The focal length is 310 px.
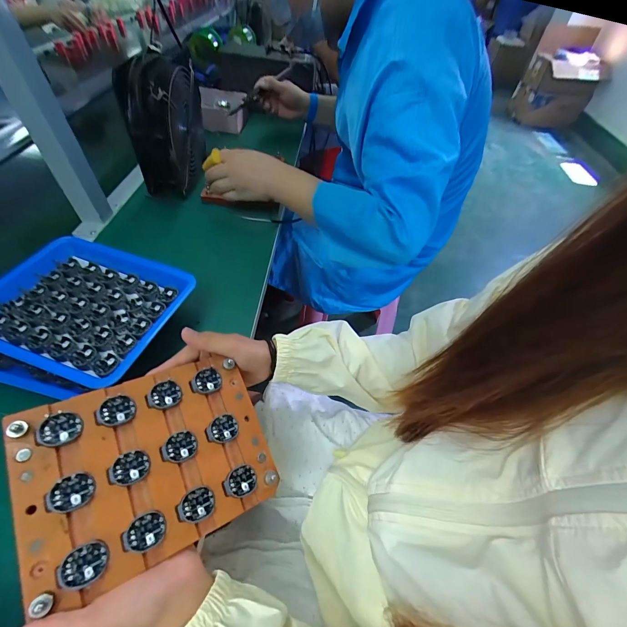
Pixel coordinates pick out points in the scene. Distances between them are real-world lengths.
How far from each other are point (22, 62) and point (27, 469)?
456mm

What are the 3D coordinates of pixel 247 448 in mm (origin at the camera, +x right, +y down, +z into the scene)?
(-65, 133, 307)

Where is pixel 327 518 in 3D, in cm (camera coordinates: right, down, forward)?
(1.6, 23.3, 35.4)

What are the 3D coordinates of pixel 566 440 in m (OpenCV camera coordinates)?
(0.134, 0.067, 0.165)

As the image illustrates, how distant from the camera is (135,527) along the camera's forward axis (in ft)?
0.81

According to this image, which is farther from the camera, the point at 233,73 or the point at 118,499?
the point at 233,73

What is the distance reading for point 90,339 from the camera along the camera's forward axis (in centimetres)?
35.6

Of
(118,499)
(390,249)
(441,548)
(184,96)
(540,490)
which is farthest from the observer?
(184,96)

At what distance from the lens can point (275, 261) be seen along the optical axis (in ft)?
2.45

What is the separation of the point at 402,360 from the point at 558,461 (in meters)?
0.22

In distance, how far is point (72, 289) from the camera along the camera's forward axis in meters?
0.40

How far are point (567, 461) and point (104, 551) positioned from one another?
314 mm

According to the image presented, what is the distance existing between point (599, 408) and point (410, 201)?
1.171 ft

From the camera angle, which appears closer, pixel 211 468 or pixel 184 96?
pixel 211 468

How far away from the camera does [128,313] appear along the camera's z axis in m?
0.38

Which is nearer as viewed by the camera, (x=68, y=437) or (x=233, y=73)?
(x=68, y=437)

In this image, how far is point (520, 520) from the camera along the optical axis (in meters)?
0.18

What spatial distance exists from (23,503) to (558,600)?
13.28 inches

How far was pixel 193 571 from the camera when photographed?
0.25 meters

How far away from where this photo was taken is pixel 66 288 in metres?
0.40

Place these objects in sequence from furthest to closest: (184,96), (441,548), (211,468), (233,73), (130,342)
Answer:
(233,73), (184,96), (130,342), (211,468), (441,548)

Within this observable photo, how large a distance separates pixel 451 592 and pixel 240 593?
0.583 feet

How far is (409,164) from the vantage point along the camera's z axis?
42.8cm
